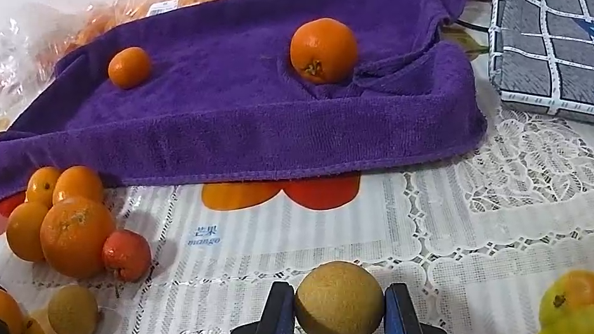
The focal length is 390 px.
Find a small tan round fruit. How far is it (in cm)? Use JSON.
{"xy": [340, 300], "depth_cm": 11.0}
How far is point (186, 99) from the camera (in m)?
0.266
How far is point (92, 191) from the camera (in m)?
0.190
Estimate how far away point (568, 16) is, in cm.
24.7
